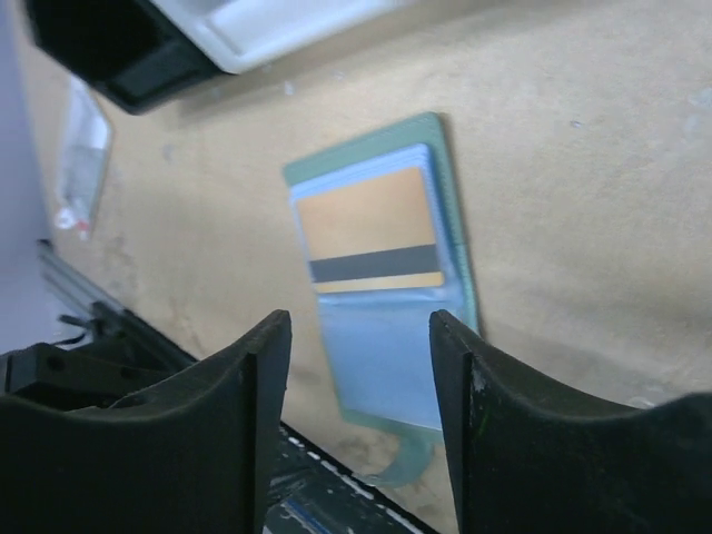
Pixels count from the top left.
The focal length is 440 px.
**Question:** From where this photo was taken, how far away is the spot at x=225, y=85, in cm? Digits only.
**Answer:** 27.4

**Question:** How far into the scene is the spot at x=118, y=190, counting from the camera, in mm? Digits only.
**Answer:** 417

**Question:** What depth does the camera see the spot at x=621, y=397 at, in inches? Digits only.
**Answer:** 6.5

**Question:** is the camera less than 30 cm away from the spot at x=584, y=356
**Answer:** Yes

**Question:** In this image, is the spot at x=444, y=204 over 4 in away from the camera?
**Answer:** Yes

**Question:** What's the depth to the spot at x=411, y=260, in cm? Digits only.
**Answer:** 21.3

